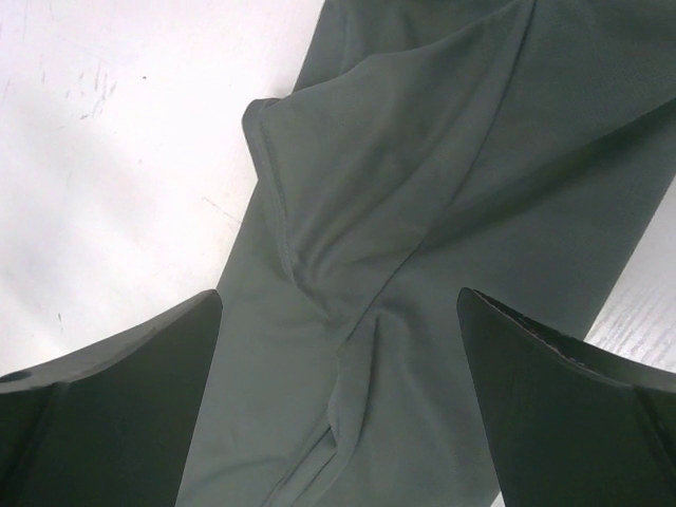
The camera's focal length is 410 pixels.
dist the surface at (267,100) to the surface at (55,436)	21.9 centimeters
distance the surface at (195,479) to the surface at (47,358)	19.8 centimeters
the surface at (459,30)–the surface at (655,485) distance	19.5 centimeters
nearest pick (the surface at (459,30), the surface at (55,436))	The surface at (55,436)
